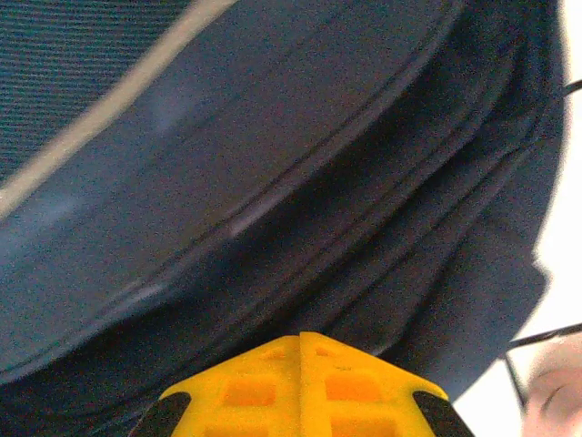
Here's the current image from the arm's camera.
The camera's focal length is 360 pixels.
How far is pixel 199,318 from me, looking through this camera?
[A] 11.9 cm [B] 8.3 cm [C] 5.8 cm
[A] 11.9 cm
Any idea how far pixel 442,319 is from pixel 453,334? (Unit: centimetres)
0.7 cm.
Quick one: depth of pixel 482,261?
[A] 13.2 cm [B] 82.7 cm [C] 44.8 cm [D] 24.3 cm
[A] 13.2 cm
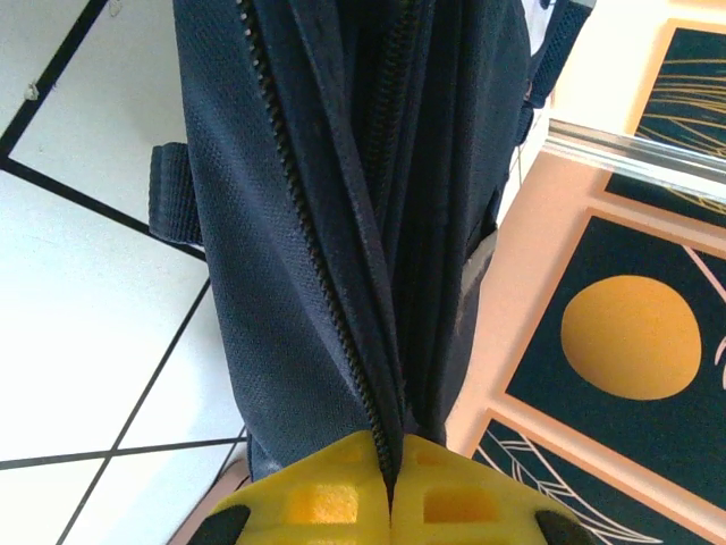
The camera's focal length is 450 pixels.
How far is pixel 220,174 from me, looking through this camera?
[A] 60.4 cm [B] 9.8 cm [C] 32.9 cm [D] 17.9 cm
[B] 9.8 cm
Any idea how far pixel 269,349 is from pixel 94,41?
[A] 5.0 cm [B] 2.4 cm [C] 10.4 cm [D] 1.2 cm
[C] 10.4 cm
Quick one: depth of pixel 663,497?
[A] 40.2 cm [B] 58.6 cm
[B] 58.6 cm
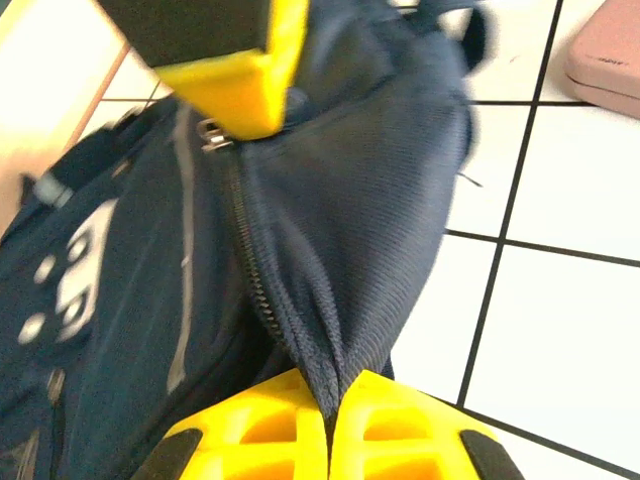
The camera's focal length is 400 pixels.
How far is pixel 528,40 from me, looking through this camera?
[A] 15.1 cm [B] 28.2 cm
[B] 28.2 cm
Any idea how far pixel 537,89 is from pixel 124,230?
[A] 49.7 cm [B] 29.4 cm
[B] 29.4 cm
Quick one: depth of pixel 478,235?
[A] 24.5 cm [B] 15.2 cm
[A] 24.5 cm
